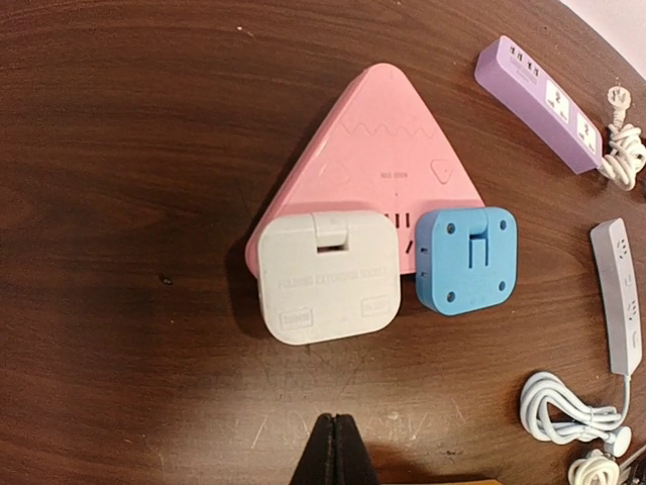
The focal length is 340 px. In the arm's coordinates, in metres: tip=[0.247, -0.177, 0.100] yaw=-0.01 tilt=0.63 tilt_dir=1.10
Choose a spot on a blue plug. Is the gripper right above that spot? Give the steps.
Blue plug: at (465, 253)
Going straight down, the gripper lands at: (282, 367)
Error right in the picture ≈ 0.087 m
Error up in the picture ≈ 0.063 m
Picture right, in the arm's axes = (cos(yaw), sin(yaw)) = (cos(-0.01), sin(-0.01)) = (1.000, -0.010)
Picture up, in the arm's axes = (-sin(yaw), cos(yaw)) = (0.010, 1.000)
Move = error right · picture right + error up · picture up = 0.087 · (1.000, -0.010) + 0.063 · (0.010, 1.000) = (0.088, 0.062) m
Target = tip + move = (0.247, -0.177) + (0.088, 0.062) = (0.335, -0.115) m
Distance to move = √(0.088² + 0.062²) = 0.108 m
Lined up (within 0.02 m)? 0.108 ≥ 0.02, so no
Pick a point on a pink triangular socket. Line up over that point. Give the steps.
Pink triangular socket: at (380, 156)
Going straight down, the gripper lands at: (282, 367)
Error right in the picture ≈ 0.040 m
Error up in the picture ≈ 0.111 m
Picture right, in the arm's axes = (cos(yaw), sin(yaw)) = (cos(-0.01), sin(-0.01)) = (1.000, -0.010)
Picture up, in the arm's axes = (-sin(yaw), cos(yaw)) = (0.010, 1.000)
Move = error right · picture right + error up · picture up = 0.040 · (1.000, -0.010) + 0.111 · (0.010, 1.000) = (0.041, 0.111) m
Target = tip + move = (0.247, -0.177) + (0.041, 0.111) = (0.288, -0.066) m
Distance to move = √(0.041² + 0.111²) = 0.118 m
Already lined up (within 0.02 m)? 0.118 ≥ 0.02, so no
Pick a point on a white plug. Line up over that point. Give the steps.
White plug: at (611, 247)
Going straight down, the gripper lands at: (282, 367)
Error right in the picture ≈ 0.310 m
Error up in the picture ≈ 0.082 m
Picture right, in the arm's axes = (cos(yaw), sin(yaw)) = (cos(-0.01), sin(-0.01)) = (1.000, -0.010)
Picture up, in the arm's axes = (-sin(yaw), cos(yaw)) = (0.010, 1.000)
Move = error right · picture right + error up · picture up = 0.310 · (1.000, -0.010) + 0.082 · (0.010, 1.000) = (0.311, 0.079) m
Target = tip + move = (0.247, -0.177) + (0.311, 0.079) = (0.558, -0.098) m
Distance to move = √(0.311² + 0.079²) = 0.321 m
Already lined up (within 0.02 m)? 0.321 ≥ 0.02, so no
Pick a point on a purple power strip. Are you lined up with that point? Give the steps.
Purple power strip: at (508, 73)
Going straight down, the gripper lands at: (282, 367)
Error right in the picture ≈ 0.168 m
Error up in the picture ≈ 0.217 m
Picture right, in the arm's axes = (cos(yaw), sin(yaw)) = (cos(-0.01), sin(-0.01)) = (1.000, -0.010)
Picture up, in the arm's axes = (-sin(yaw), cos(yaw)) = (0.010, 1.000)
Move = error right · picture right + error up · picture up = 0.168 · (1.000, -0.010) + 0.217 · (0.010, 1.000) = (0.170, 0.215) m
Target = tip + move = (0.247, -0.177) + (0.170, 0.215) = (0.417, 0.038) m
Distance to move = √(0.170² + 0.215²) = 0.274 m
Lined up (within 0.02 m)? 0.274 ≥ 0.02, so no
